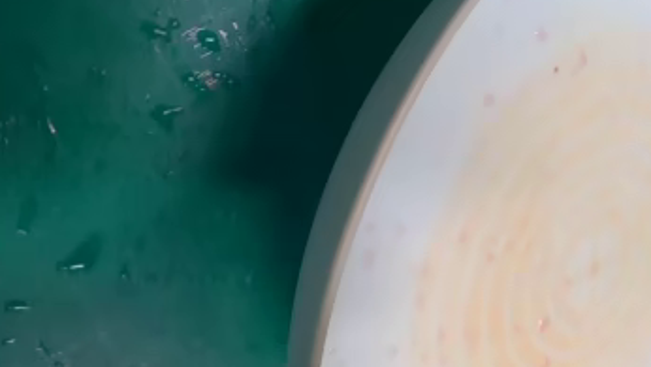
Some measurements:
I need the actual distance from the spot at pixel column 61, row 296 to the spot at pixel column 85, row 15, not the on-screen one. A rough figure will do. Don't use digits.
Six centimetres
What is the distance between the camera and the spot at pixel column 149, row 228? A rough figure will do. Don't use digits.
Thirteen centimetres
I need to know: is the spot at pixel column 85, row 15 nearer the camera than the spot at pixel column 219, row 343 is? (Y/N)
Y
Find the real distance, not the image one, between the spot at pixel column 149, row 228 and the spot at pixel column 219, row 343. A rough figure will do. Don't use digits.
Three centimetres
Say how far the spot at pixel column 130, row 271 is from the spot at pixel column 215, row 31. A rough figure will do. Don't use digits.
Five centimetres
